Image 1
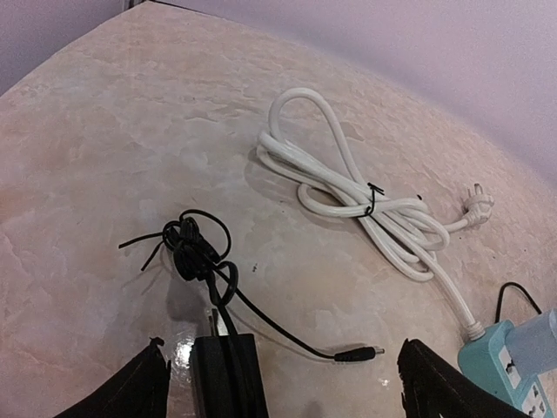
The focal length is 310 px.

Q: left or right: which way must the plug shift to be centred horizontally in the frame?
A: left
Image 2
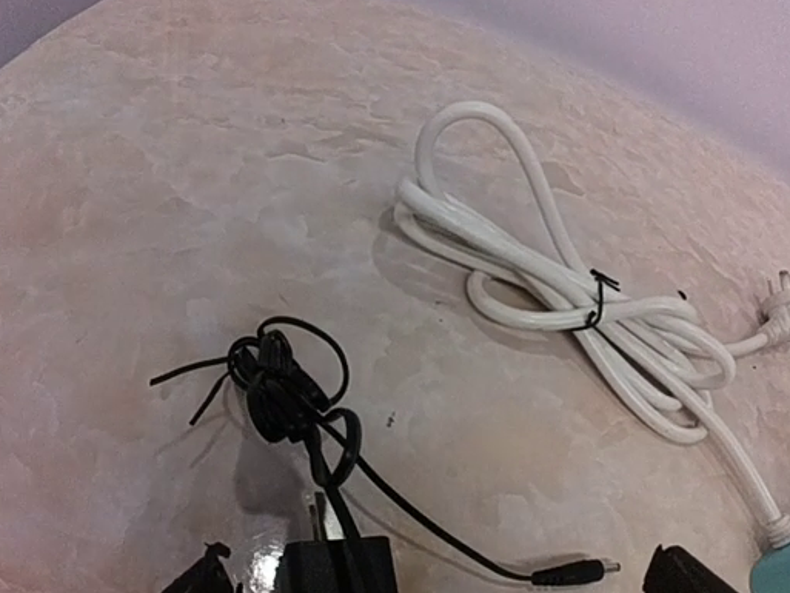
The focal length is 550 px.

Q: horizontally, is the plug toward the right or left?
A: right
